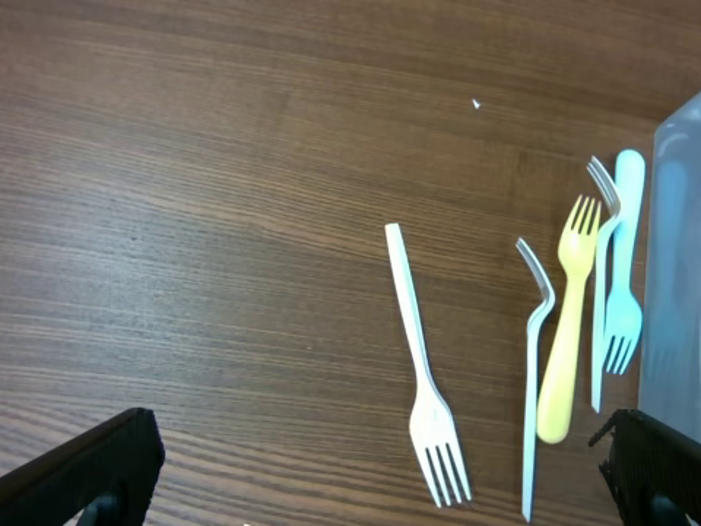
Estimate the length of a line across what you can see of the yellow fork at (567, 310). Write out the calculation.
True span ≈ 16.5 cm
Edges: (548, 441), (584, 197)
Span in pixels = √((584 − 548)² + (441 − 197)²) = 247 px
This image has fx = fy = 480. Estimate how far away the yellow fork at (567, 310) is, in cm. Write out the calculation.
Distance from the camera = focal length × true span ÷ span in pixels = 480 × 16.5 ÷ 247 = 32.1 cm
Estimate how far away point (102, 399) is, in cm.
26.2
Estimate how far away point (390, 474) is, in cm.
27.3
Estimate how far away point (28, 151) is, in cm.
28.8
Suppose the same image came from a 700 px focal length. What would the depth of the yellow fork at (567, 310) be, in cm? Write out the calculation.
Distance from the camera = focal length × true span ÷ span in pixels = 700 × 16.5 ÷ 247 = 46.8 cm
